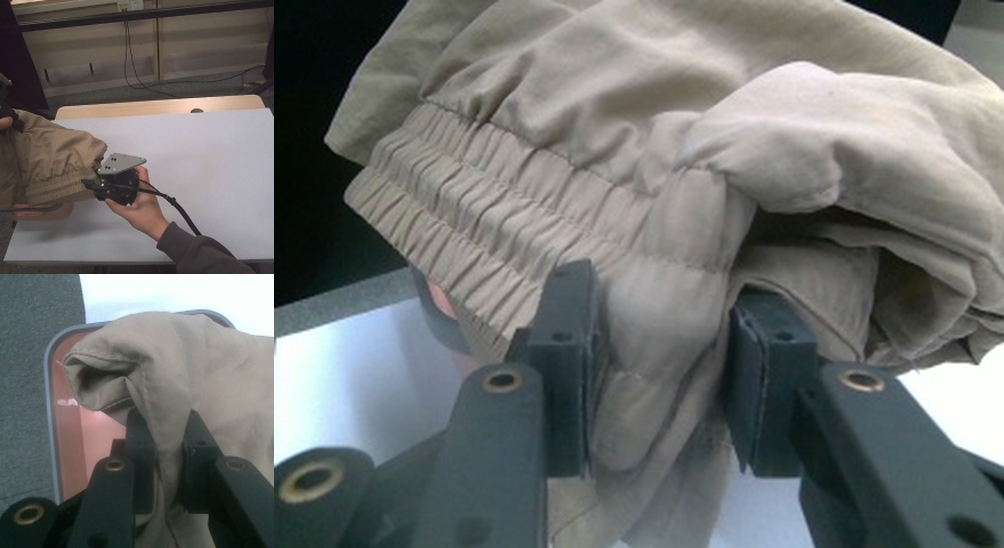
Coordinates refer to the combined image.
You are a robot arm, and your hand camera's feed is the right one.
Query: How far does the camera sit from the cloth at pixel column 660, row 309 (centimetres)? Format: JSON
Result: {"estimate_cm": 8.2}
Query: Distance of point column 777, row 496 from the lens (centimetres)? Format: JSON
Result: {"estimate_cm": 23.7}
Query: distance from camera to point column 640, row 324 (centimetres)? Format: JSON
Result: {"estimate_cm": 8.3}
Query: What depth would a depth sensor at the camera report for point column 925, row 128 (centimetres)? Format: JSON
Result: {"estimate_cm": 8.9}
Query: Between point column 375, row 432 and point column 772, row 451, which is nearer the lens? Format: JSON
Result: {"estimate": "point column 772, row 451"}
Query: Where along the depth axis is point column 601, row 292, counting from the camera (centimetres)? Format: JSON
Result: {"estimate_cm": 9.5}
Query: What's the z-distance of point column 708, row 366 from the camera (centimetres)? Format: JSON
Result: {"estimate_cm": 8.7}
